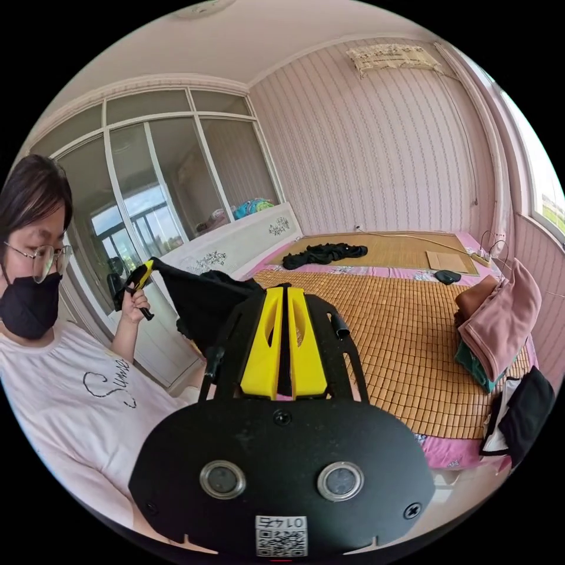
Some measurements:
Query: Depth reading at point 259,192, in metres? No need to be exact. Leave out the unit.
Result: 2.5
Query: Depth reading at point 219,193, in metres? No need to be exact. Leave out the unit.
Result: 1.6
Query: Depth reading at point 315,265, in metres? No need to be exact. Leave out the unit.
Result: 1.5
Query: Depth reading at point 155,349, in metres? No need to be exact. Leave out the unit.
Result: 1.3
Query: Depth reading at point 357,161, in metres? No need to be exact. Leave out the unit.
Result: 1.5
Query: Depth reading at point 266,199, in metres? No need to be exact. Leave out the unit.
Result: 2.3
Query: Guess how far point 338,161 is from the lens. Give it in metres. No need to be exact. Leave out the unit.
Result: 1.6
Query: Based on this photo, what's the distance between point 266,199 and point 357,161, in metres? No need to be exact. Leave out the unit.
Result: 1.4
